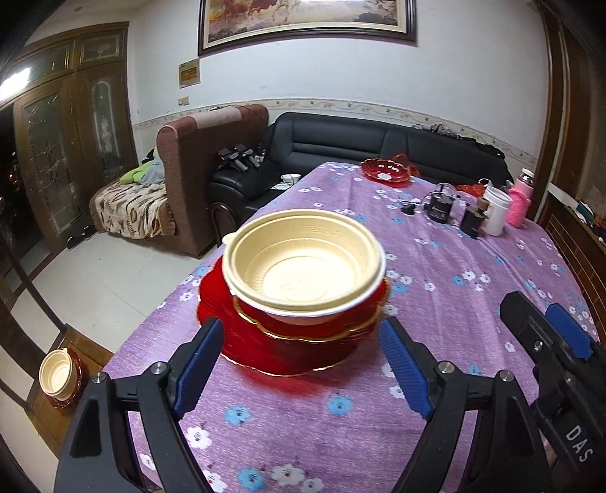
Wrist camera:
Prompt: Can you see the table? Write 1 for yes and 0 for no.
Response: 1

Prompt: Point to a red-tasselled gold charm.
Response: I can't see the red-tasselled gold charm here.

Prompt: closest to cam between point (313,421) and the cream bowl located at (303,266)?
Response: Of point (313,421) and the cream bowl located at (303,266), the camera is closer to point (313,421).

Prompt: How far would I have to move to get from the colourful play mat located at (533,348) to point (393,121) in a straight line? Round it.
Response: This photo doesn't show any colourful play mat.

